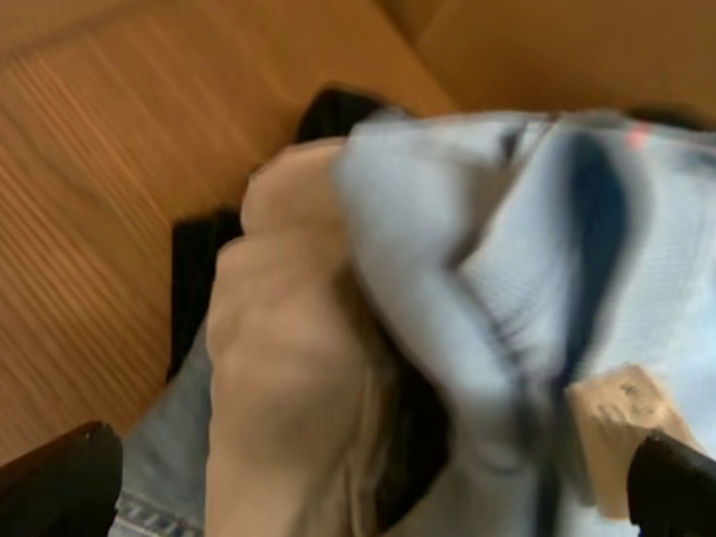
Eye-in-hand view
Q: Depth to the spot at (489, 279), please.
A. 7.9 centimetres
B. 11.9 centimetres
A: B
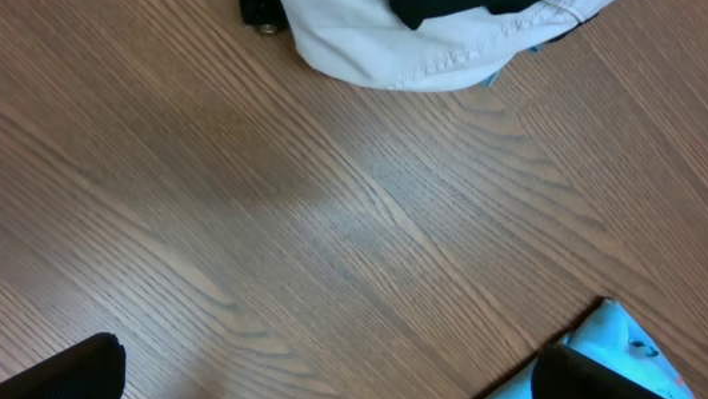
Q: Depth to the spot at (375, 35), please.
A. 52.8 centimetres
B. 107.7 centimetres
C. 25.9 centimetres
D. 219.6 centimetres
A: C
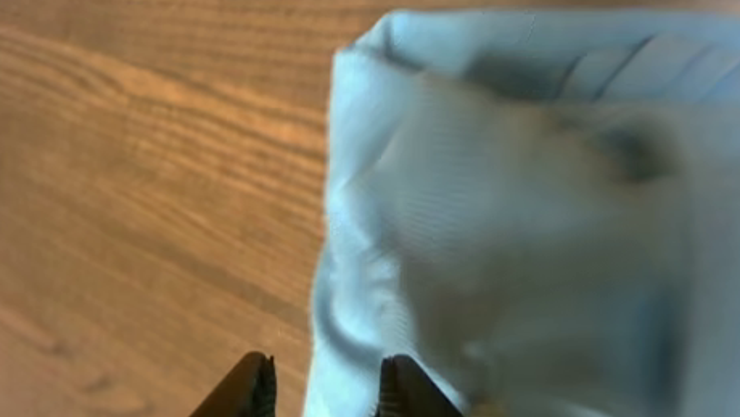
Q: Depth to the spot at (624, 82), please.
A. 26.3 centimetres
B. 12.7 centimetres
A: B
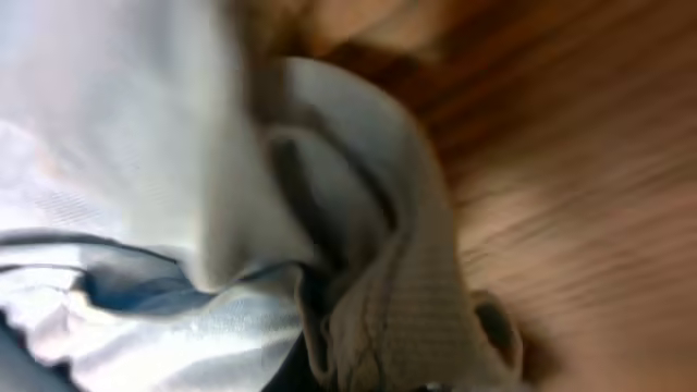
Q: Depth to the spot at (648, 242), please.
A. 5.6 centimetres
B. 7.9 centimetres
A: B
